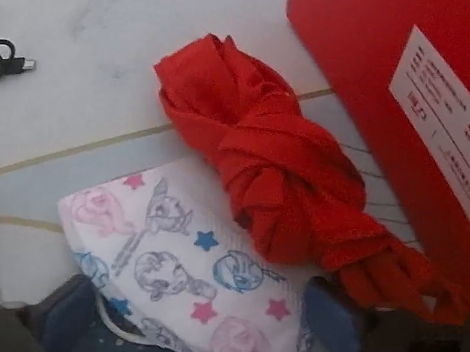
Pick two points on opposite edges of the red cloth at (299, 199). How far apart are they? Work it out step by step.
True size ≈ 4.3 cm
Endpoints: (253, 239), (348, 159)
Apparent size = √((348 − 253)² + (239 − 159)²) = 124 px
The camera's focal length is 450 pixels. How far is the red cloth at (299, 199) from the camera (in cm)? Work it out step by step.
Distance = focal length × true size ÷ apparent size = 450 × 4.3 ÷ 124 = 15.6 cm
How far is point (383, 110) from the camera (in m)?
0.179
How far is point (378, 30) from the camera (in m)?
0.166
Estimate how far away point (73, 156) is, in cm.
19.5
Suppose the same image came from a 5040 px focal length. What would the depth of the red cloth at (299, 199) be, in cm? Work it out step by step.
Distance = focal length × true size ÷ apparent size = 5040 × 4.3 ÷ 124 = 174.8 cm
